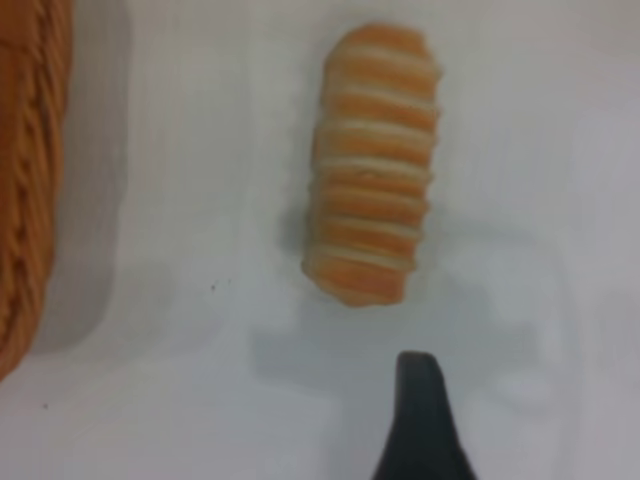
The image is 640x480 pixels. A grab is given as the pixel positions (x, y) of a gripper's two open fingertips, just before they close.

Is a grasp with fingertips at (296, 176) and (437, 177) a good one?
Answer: Yes

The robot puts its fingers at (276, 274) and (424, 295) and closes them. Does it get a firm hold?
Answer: No

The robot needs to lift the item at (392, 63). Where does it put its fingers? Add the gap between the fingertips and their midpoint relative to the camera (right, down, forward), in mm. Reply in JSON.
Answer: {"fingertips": [[288, 161], [446, 180]], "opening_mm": 86, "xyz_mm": [29, -40, 327]}

